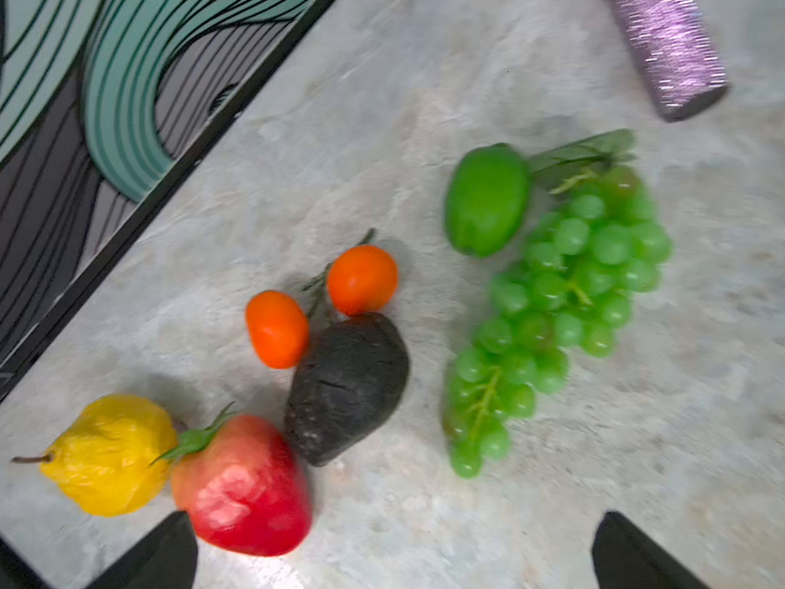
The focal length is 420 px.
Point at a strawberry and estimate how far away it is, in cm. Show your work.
Pixel: (238, 480)
Opposite edges: (205, 428), (278, 555)
Span in the image = √((278 - 205)² + (555 - 428)²) = 146 px
Physical span ≈ 7.2 cm
Distance = focal length · physical span / span in the image = 420 · 7.2 / 146 = 20.7 cm
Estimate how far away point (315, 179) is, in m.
0.287
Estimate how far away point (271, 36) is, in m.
0.364
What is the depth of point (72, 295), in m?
0.325
